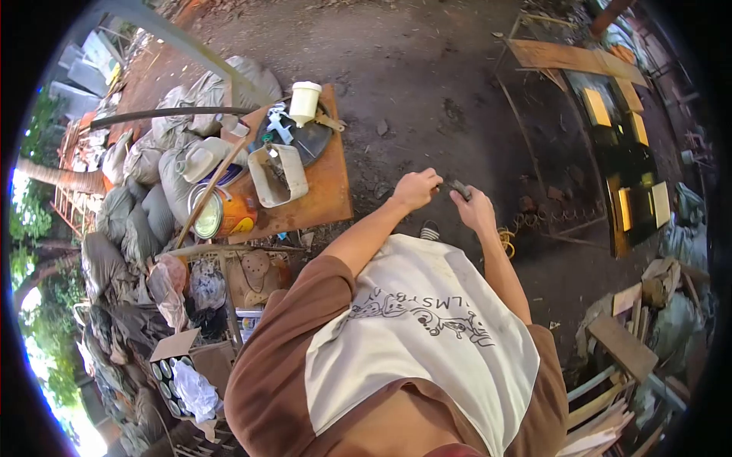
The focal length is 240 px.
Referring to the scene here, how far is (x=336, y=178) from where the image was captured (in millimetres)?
747

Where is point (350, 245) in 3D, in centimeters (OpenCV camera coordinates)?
(-3.3, 1.2, 43.6)

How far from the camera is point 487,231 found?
17.02 inches

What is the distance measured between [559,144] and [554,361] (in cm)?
184.7

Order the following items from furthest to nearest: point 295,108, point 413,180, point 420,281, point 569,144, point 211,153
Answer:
point 569,144 > point 295,108 > point 211,153 > point 413,180 > point 420,281

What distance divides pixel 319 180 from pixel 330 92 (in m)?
0.345

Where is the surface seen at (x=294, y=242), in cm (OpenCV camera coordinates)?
(-51.4, 1.9, 157.5)

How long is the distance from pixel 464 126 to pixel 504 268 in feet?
4.493

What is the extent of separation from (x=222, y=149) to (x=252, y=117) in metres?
0.243

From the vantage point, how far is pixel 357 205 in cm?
153.7

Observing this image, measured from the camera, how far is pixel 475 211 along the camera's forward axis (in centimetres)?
45.7

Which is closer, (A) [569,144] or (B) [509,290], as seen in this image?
(B) [509,290]

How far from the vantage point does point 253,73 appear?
1.427 metres

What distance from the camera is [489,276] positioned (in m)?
0.417

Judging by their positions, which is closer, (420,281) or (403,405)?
(403,405)

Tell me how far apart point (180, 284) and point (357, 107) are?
1.558m

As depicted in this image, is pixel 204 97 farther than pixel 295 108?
Yes

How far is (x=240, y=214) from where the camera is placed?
0.692m

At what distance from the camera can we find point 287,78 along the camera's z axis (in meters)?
1.679

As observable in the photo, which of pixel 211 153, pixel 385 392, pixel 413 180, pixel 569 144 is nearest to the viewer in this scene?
pixel 385 392

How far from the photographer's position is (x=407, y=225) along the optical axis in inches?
56.49

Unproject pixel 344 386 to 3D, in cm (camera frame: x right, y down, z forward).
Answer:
(-2.2, 13.7, 18.6)

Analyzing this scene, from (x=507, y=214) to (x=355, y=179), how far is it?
1057mm
